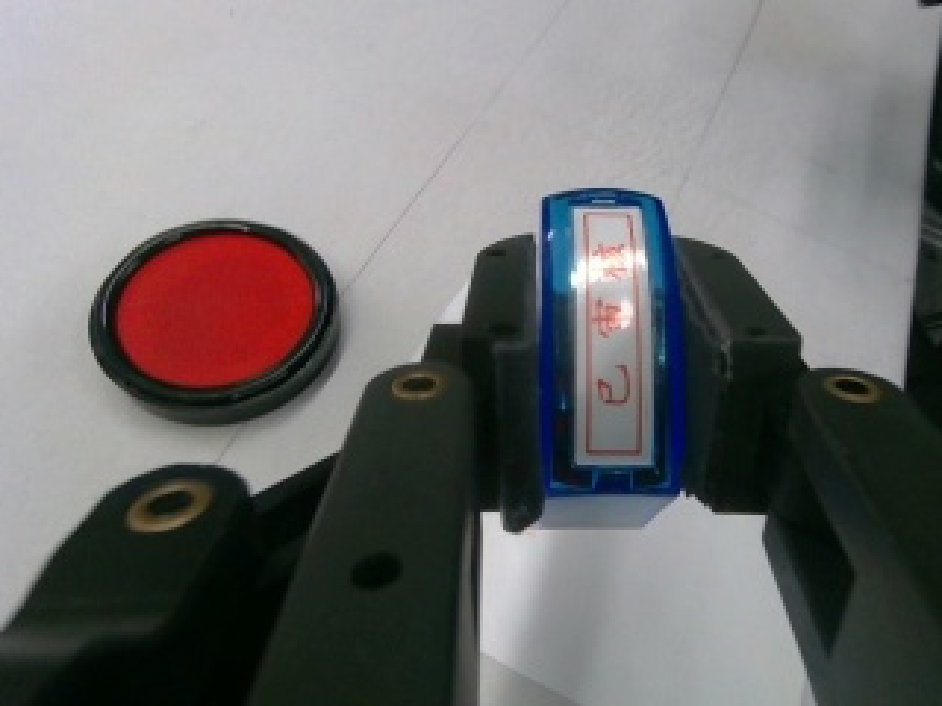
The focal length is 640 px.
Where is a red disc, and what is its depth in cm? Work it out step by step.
Pixel: (216, 301)
Edges: (119, 310), (313, 310)
Span in the image = 313 - 119 = 194 px
True span: about 5.5 cm
Depth = focal length * true span / span in the image = 640 * 5.5 / 194 = 18.1 cm
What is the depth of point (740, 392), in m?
0.087
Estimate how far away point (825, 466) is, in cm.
7.1
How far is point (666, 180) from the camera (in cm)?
27.6
